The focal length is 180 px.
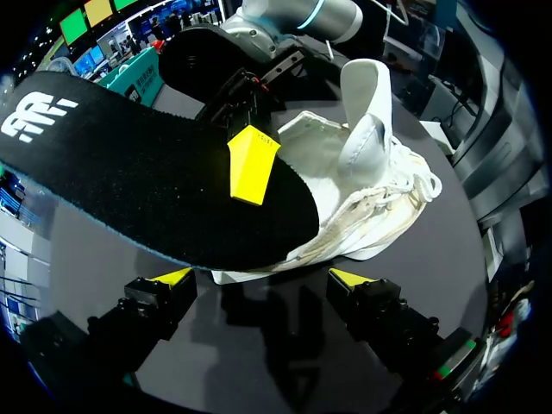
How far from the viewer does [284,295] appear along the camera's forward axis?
0.543 feet

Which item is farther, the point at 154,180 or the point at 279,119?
the point at 279,119

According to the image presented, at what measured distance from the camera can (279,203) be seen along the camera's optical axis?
0.12 metres

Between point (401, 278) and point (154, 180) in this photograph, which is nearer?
point (154, 180)

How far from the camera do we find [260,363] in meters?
0.13

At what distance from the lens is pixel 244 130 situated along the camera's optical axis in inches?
3.60

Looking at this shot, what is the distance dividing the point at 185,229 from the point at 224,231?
0.064ft

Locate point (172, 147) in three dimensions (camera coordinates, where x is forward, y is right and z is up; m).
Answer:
(0.070, -0.043, 0.026)

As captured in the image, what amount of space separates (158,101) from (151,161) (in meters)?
0.47

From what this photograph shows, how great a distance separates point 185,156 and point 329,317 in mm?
182

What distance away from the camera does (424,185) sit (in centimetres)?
11.8

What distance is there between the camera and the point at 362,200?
10.1cm

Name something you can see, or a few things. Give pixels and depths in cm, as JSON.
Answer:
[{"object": "insole", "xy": [147, 185], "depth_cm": 5.9}]

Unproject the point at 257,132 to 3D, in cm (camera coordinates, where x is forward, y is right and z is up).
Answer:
(9.1, -0.7, 3.9)

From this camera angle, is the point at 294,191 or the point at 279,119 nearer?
the point at 294,191

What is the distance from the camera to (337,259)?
17.6 cm

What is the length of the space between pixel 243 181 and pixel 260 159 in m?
0.02

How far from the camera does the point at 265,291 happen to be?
168mm
